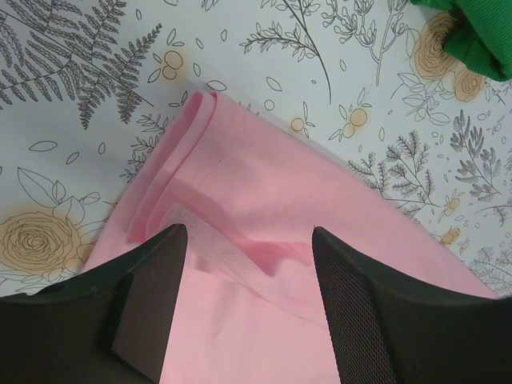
Prompt: how far is the hand from the pink cloth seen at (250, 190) at the finger tips
Response: My estimate: 45 mm.

